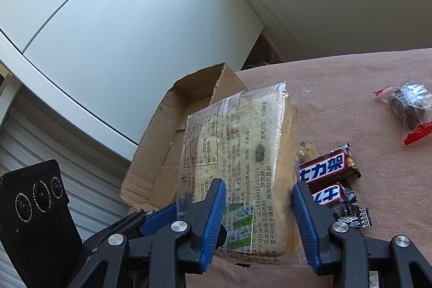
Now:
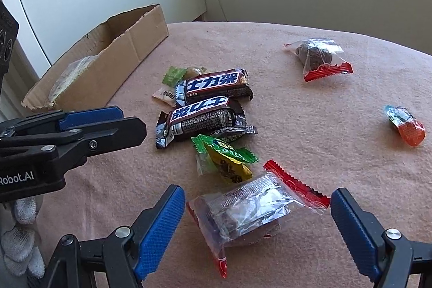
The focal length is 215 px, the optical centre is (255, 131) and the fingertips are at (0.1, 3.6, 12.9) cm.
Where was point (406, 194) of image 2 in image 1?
out of view
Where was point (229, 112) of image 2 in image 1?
[344, 204]
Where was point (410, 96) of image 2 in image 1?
out of view
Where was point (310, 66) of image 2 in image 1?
[408, 127]
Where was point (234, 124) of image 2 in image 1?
[350, 214]
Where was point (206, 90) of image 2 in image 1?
[317, 180]
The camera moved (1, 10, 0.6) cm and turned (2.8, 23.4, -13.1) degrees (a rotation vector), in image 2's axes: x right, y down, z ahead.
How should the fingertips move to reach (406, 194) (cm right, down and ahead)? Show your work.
Match in image 1: out of view, so can't triangulate
Depth by eye: about 12.7 cm
Right of the camera: about 11.4 cm
Down from the camera: about 4.7 cm
Offset = (right, down, depth) - fingertips = (11.4, 4.7, 12.7) - (0.1, 3.6, 12.9) = (11.3, 1.1, -0.2) cm
Between the fingers? no
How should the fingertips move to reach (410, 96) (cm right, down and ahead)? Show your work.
Match in image 1: out of view, so can't triangulate
Depth by eye: about 19.3 cm
Right of the camera: about 17.5 cm
Down from the camera: about -3.9 cm
Offset = (right, down, depth) - fingertips = (17.5, -3.9, 19.3) - (0.1, 3.6, 12.9) = (17.4, -7.5, 6.4) cm
Between the fingers? no
